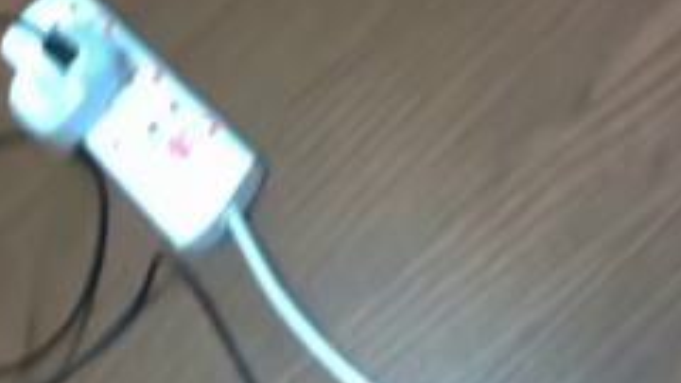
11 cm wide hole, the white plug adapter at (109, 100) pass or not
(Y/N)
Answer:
Y
